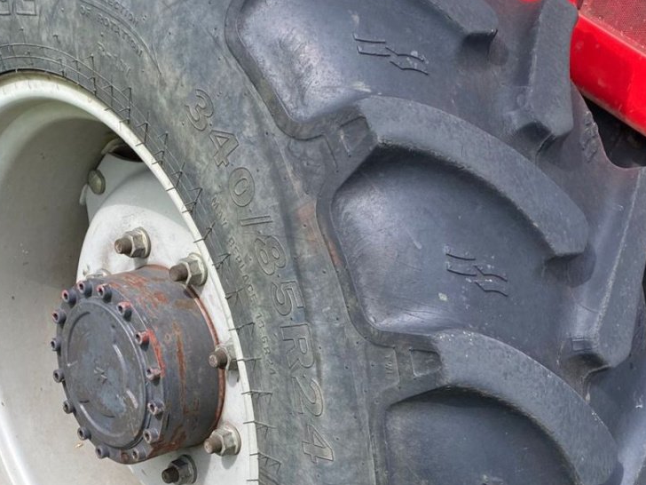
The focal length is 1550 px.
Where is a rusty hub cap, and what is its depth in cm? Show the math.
Pixel: (137, 364)
Edges: (107, 276), (167, 452)
Size in pixels = sqrt((167 - 107)**2 + (452 - 276)**2) = 186 px
True size ~ 20.7 cm
Distance from the camera = focal length * true size / size in pixels = 1550 * 20.7 / 186 = 172.5 cm
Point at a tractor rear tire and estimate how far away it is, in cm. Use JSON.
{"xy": [340, 310], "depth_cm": 144.3}
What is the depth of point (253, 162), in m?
1.465
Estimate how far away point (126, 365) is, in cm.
172.3
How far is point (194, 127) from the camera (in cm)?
151.3
